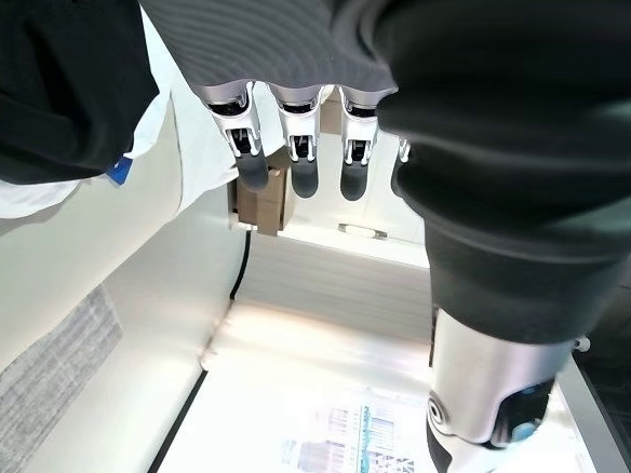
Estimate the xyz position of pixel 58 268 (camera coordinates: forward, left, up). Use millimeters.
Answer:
(455, 341, -43)

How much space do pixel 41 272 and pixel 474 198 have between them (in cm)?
52.6

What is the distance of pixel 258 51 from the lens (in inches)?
3.24

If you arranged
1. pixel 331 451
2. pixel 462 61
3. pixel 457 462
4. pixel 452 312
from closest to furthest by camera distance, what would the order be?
1. pixel 462 61
2. pixel 452 312
3. pixel 457 462
4. pixel 331 451

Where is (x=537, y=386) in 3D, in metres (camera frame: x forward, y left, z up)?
(0.077, -0.053, -0.036)

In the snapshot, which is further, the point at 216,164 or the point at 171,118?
the point at 216,164

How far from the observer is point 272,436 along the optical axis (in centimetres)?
197.5

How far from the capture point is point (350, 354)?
2327 mm

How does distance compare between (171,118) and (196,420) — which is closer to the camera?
(171,118)

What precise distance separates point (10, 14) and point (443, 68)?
354 mm

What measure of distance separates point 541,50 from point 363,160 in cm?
11.7

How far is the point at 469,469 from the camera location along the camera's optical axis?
0.11 m

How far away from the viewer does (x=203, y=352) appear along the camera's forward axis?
7.226 ft

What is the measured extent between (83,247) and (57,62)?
27.6 cm

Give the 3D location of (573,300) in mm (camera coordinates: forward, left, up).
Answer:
(59, -46, -12)

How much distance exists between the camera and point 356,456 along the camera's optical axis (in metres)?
1.87

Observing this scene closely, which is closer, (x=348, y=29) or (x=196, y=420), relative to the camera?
(x=348, y=29)

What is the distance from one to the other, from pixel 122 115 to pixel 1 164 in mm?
124

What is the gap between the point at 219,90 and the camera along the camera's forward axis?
10.3cm

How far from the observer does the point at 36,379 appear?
941 millimetres

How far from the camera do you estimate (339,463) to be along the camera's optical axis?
185.4 cm

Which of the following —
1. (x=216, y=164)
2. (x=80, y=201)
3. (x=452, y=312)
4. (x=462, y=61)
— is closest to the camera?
(x=462, y=61)

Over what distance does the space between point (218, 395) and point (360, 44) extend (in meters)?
2.42
